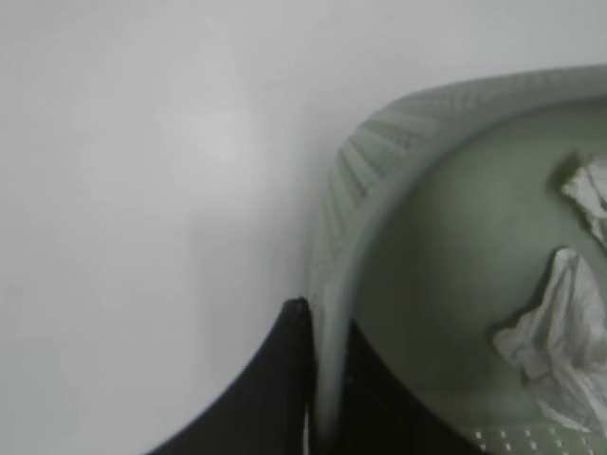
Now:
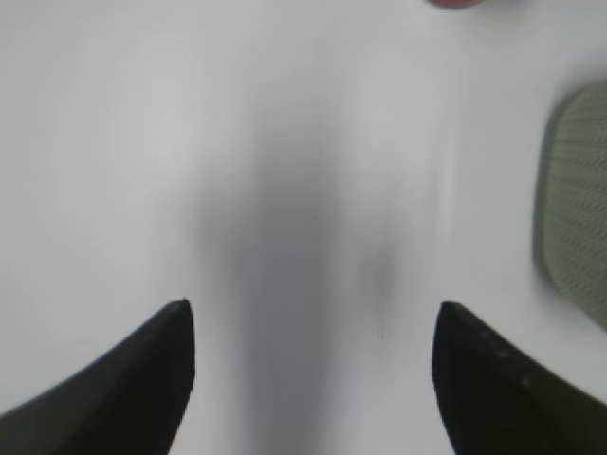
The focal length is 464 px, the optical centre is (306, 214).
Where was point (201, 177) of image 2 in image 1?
[44, 124]
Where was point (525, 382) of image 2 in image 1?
on the gripper
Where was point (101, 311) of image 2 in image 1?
out of view
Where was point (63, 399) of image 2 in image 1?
on the gripper
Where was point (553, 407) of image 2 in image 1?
on the gripper
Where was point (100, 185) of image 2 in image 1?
out of view
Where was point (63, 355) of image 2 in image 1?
out of view
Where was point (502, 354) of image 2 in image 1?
on the gripper
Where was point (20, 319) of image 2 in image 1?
out of view
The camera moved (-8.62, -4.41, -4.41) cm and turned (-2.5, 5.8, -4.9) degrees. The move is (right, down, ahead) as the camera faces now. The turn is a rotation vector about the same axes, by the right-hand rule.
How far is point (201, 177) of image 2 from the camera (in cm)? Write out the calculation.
In image 1: (44, 124)
Lens distortion: small
Without the rotation = (44, 124) rotated by (2.5, -5.8, 4.9) degrees = (-15, 70)
Disparity in x = -15 − 201 = -216 px
Pixels from centre = -15 − 306 = -321 px
Depth = (focal length × move right − pixels from centre × move ahead) / disparity = (464 × (-8.62) − (-321) × (-4.41)) / (-216) = (-3999.68 − 1415.61) / (-216) = -5415.29 / (-216) = 25.1 cm
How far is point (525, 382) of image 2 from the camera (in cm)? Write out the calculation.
In image 1: it moves with the camera, so can't triangulate
Depth by eye ≈ 8.2 cm
